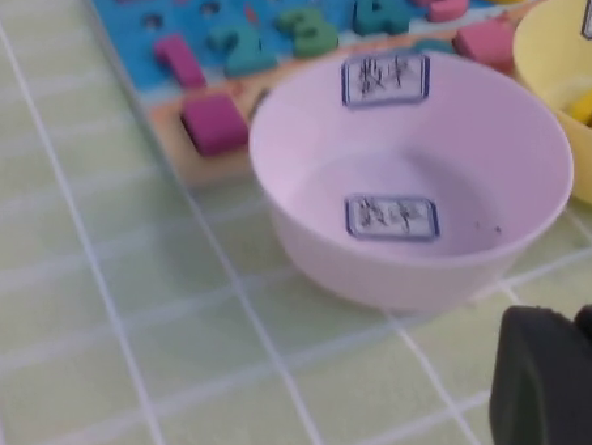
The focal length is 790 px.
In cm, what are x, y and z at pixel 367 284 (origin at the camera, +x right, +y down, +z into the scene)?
(2.4, 2.1, 27.2)

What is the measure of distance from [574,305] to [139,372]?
16.4cm

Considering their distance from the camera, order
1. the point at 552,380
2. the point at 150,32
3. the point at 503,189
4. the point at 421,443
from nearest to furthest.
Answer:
the point at 552,380
the point at 421,443
the point at 503,189
the point at 150,32

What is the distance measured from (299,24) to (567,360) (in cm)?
32.5

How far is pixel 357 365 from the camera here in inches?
11.03

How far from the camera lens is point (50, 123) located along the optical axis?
0.346m

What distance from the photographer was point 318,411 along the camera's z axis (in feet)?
0.874

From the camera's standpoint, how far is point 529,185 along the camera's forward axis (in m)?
0.304

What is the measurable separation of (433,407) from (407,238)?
0.069 m

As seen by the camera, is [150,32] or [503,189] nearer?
[503,189]

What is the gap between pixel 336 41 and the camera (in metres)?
0.392

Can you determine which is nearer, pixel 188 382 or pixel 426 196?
pixel 188 382

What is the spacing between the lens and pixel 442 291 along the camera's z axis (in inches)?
10.77

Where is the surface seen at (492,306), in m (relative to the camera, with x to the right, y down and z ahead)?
(0.073, 0.032, 0.304)

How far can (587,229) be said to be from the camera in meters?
0.335

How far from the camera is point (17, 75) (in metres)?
0.366

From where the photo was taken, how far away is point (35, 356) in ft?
0.876

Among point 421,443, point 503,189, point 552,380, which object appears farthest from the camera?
point 503,189

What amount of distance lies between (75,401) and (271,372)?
0.216 ft

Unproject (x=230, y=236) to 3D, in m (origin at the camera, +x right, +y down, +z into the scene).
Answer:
(-0.026, 0.005, 0.313)

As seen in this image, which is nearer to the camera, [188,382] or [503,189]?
[188,382]

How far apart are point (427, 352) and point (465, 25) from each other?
0.195 metres

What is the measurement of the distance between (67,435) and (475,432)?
0.434ft
